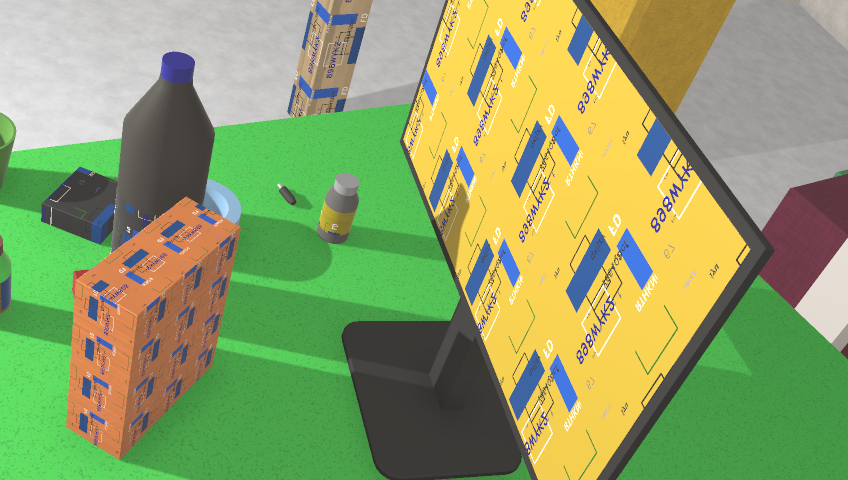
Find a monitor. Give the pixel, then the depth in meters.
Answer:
(549, 254), 0.825 meters

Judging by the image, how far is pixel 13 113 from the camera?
8.450ft

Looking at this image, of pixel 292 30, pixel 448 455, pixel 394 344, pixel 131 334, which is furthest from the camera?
pixel 292 30

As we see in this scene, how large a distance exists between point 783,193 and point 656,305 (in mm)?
2976

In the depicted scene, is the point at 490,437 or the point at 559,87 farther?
the point at 490,437

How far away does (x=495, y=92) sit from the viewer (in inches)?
36.75

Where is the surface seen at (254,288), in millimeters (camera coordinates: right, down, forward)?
(-202, 58, 1135)

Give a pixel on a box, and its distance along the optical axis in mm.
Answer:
[148,324], 817 mm

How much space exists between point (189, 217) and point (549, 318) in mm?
348

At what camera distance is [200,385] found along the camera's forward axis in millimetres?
1007

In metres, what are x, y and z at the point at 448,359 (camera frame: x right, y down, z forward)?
(0.027, 0.131, 1.046)

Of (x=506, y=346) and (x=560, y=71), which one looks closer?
(x=560, y=71)

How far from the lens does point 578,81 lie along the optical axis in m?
0.789

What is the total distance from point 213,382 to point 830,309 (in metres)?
1.874

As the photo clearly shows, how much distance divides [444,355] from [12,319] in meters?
0.461

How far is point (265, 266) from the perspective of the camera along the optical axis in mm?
1169

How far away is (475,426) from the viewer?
1058 millimetres

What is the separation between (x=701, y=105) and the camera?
12.367ft

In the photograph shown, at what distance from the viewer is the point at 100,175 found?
45.83 inches
